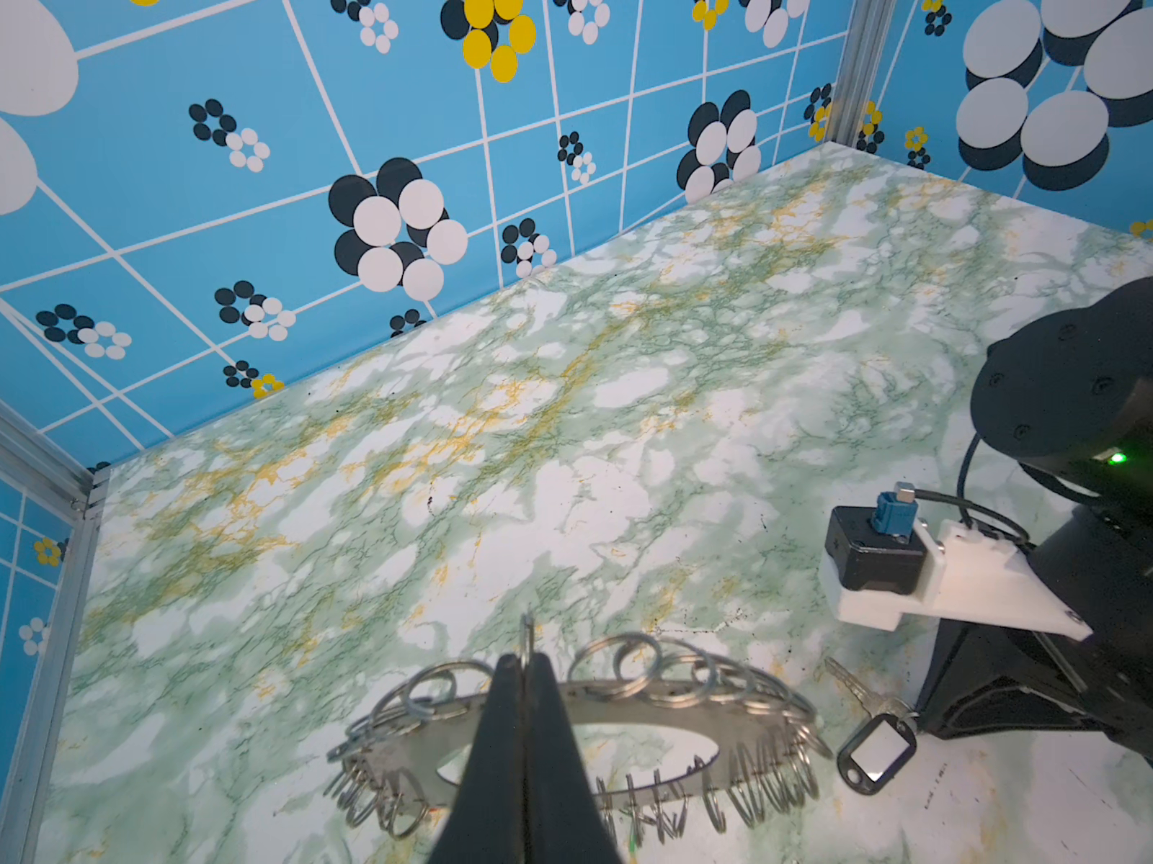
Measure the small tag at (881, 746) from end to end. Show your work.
True span ≈ 4.9 cm
Edge pixels: (846, 784), (904, 723)
Span in pixels = sqrt((904 - 846)^2 + (784 - 723)^2) = 84 px
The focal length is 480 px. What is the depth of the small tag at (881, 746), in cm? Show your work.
Depth = focal length * true span / span in pixels = 480 * 4.9 / 84 = 28.0 cm
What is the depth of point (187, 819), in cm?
32.1
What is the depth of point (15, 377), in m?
0.501
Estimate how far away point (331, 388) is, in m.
0.584
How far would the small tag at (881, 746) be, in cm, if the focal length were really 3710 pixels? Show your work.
Depth = focal length * true span / span in pixels = 3710 * 4.9 / 84 = 216.4 cm
